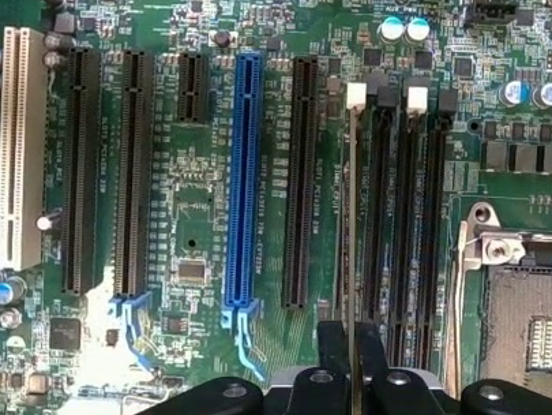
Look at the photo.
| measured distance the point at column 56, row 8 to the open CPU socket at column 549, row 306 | 214 millimetres |
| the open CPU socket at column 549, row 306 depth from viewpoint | 194 millimetres |
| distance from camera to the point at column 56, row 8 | 201 millimetres |
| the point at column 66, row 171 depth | 199 millimetres |
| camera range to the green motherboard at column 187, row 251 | 206 millimetres |
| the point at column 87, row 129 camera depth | 198 millimetres |
